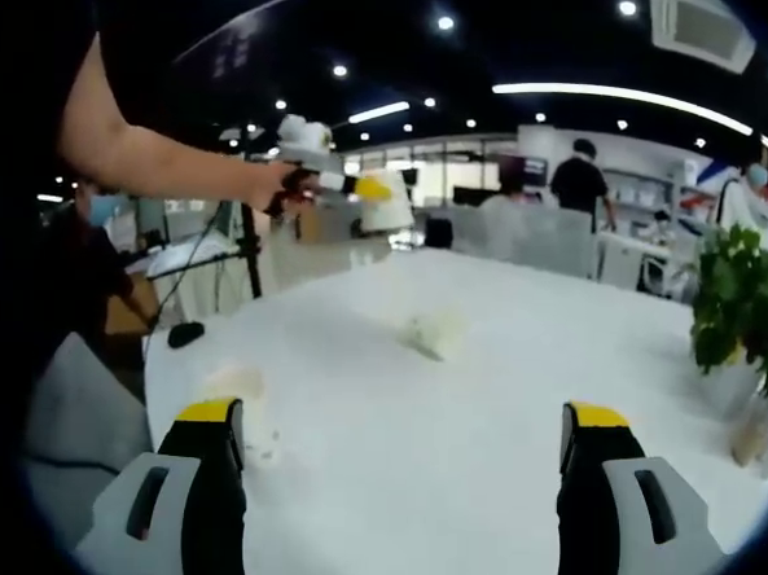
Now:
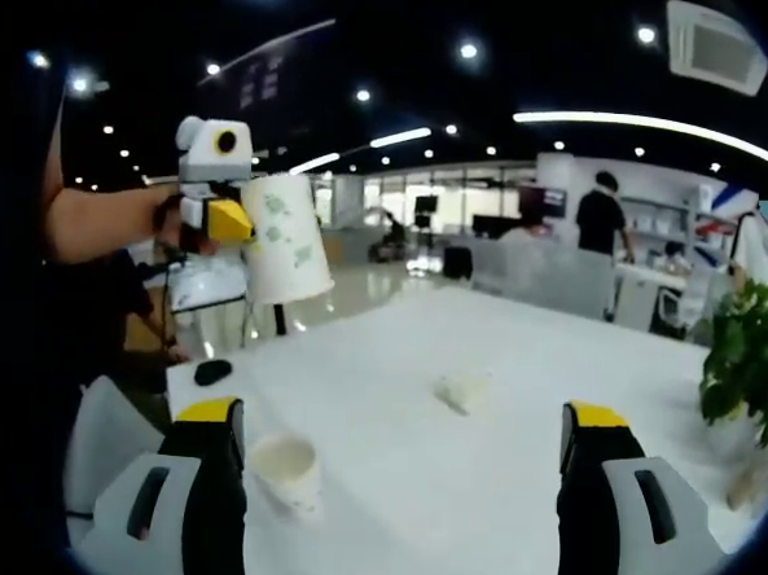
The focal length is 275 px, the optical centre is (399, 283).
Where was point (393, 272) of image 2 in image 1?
[375, 247]
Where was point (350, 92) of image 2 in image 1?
[325, 67]
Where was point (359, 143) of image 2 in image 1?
[337, 119]
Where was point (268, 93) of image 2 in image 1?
[239, 61]
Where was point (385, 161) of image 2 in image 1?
[364, 137]
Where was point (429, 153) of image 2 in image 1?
[408, 127]
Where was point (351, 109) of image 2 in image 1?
[328, 84]
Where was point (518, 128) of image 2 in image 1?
[498, 100]
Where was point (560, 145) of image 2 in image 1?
[541, 117]
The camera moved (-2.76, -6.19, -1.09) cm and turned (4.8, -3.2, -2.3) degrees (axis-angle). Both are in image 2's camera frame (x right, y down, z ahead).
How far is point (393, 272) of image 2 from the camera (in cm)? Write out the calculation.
Same point in image 1: (375, 247)
Lens distortion: small
Without the rotation = (375, 247) rotated by (-4.8, 3.2, 2.3) degrees = (392, 270)
Parallax in y = 270 - 272 = -2 px, too small to triangulate
Depth ≈ 522.9 cm
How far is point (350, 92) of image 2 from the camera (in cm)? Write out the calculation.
Same point in image 1: (325, 67)
Lens distortion: too large to triangulate
Depth ≈ 299.5 cm
